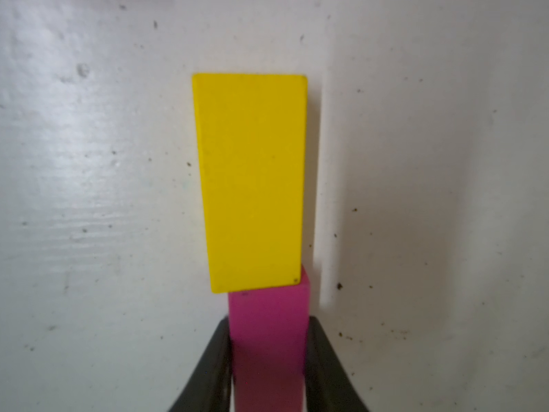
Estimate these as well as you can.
* **farther of the spot at (321, 356) and the spot at (374, 284):** The spot at (374, 284)
* **the spot at (450, 345) / the spot at (81, 167) distance:** 19cm
* **the spot at (308, 350) depth:** 9cm
